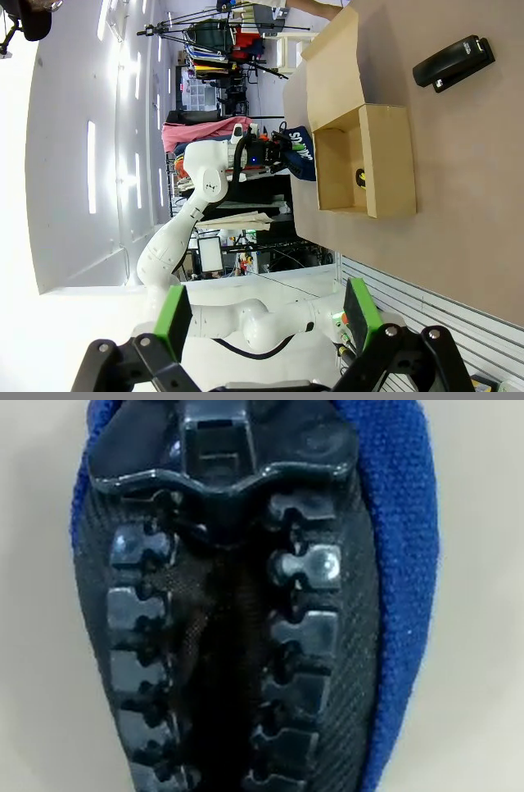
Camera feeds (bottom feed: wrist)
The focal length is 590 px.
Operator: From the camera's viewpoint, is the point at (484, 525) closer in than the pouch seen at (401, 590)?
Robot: no
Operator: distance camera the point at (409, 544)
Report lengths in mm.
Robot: 75 mm
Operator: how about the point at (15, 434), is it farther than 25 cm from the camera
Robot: no
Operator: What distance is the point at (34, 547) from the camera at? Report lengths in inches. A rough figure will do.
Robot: 6 in
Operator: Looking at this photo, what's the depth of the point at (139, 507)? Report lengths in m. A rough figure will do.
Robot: 0.07 m
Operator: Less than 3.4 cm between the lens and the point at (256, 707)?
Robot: no
